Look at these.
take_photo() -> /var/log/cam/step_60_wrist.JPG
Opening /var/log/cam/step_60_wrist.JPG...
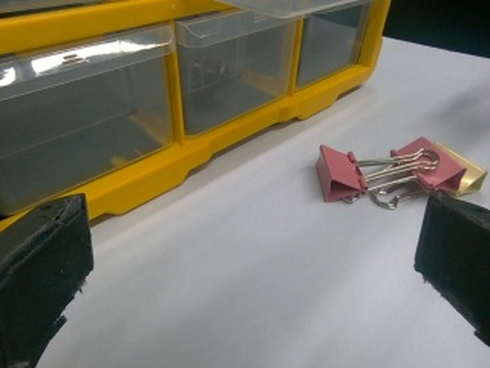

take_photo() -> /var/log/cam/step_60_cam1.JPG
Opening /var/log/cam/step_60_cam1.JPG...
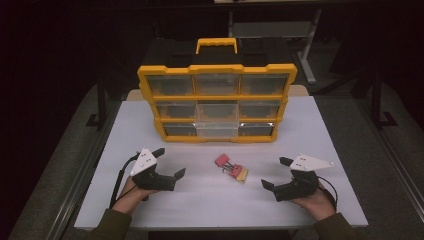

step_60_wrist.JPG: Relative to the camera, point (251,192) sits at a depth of 24 cm.
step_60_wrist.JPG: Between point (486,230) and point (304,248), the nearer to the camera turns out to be point (486,230).
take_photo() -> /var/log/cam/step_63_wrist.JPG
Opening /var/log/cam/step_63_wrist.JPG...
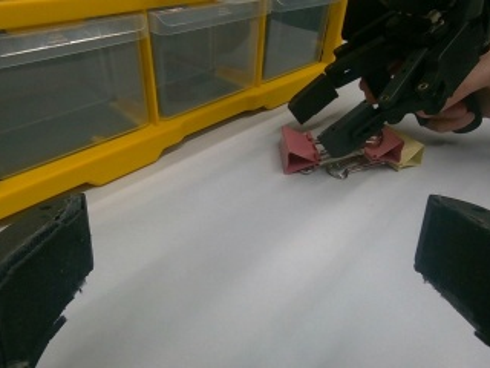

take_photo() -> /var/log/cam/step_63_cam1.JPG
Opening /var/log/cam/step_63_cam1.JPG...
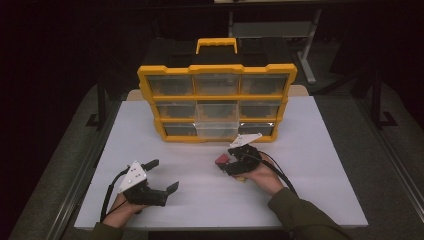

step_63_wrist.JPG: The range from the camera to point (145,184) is 24 cm.
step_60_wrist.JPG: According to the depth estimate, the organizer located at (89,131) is 18 cm from the camera.
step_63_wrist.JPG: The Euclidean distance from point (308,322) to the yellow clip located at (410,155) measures 17 cm.
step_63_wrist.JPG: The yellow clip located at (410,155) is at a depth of 27 cm.
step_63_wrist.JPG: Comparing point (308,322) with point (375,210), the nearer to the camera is point (308,322).
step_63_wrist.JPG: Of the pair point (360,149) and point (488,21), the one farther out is point (360,149).
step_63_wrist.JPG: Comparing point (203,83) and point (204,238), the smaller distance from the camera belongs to point (204,238).
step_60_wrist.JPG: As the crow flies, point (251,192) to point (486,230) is 18 cm.
